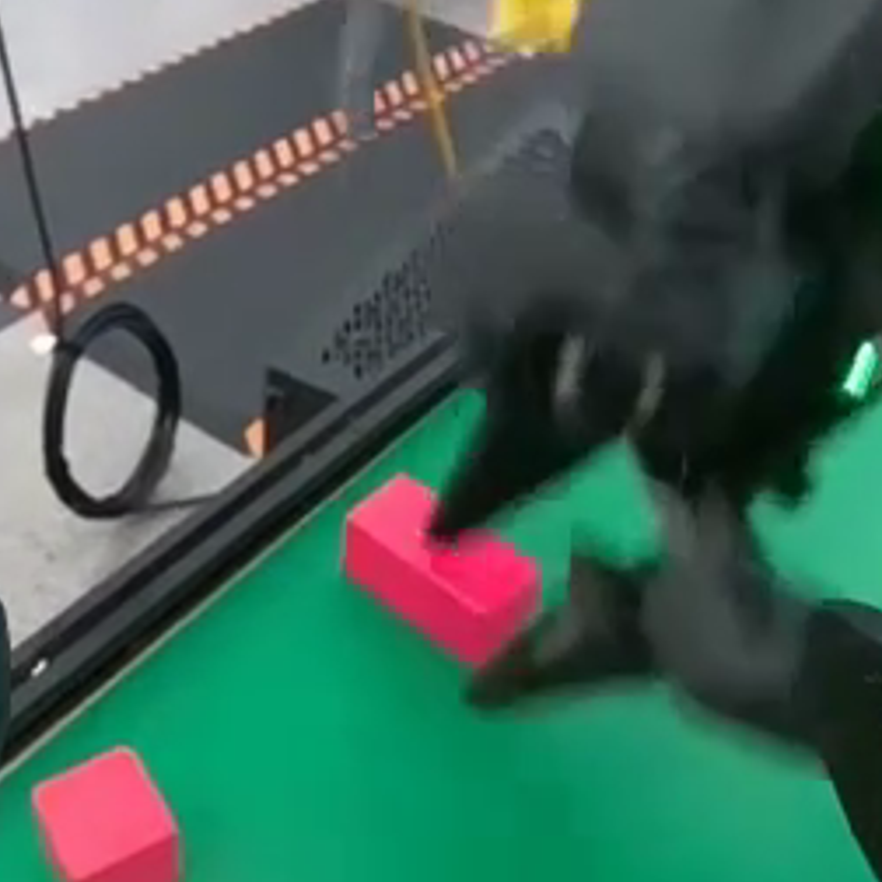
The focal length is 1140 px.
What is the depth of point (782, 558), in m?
0.417
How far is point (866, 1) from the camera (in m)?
0.173
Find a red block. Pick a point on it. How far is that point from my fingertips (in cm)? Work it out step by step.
Where the fingertips would meet: at (405, 669), depth ≈ 11.0 cm
Red block: at (99, 806), depth ≈ 30.3 cm
Forward = object depth − fingertip depth = 30.3 − 11.0 = 19.3 cm
Right of the fingertips ≈ -6.4 cm
Down from the fingertips ≈ 7.1 cm
Straight-line distance = √(forward² + right² + down²) = √(19.3² + (-6.4)² + 7.1²) = 21.5 cm
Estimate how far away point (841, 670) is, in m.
0.100
